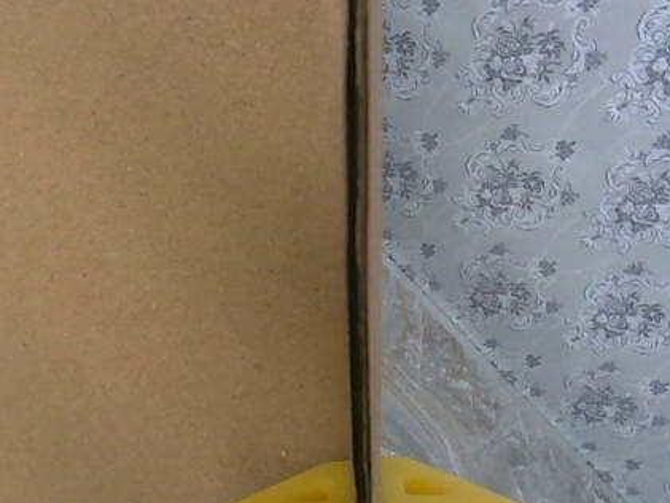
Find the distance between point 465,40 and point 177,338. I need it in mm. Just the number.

310

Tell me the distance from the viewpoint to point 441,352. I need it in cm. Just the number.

43.7

